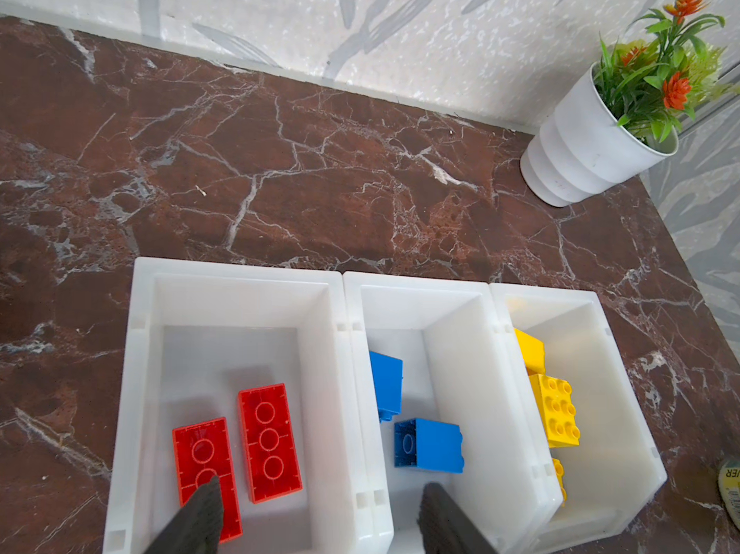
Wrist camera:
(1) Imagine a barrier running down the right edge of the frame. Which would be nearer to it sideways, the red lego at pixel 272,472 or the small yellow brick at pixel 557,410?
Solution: The small yellow brick.
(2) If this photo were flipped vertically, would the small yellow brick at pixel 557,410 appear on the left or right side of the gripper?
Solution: Right.
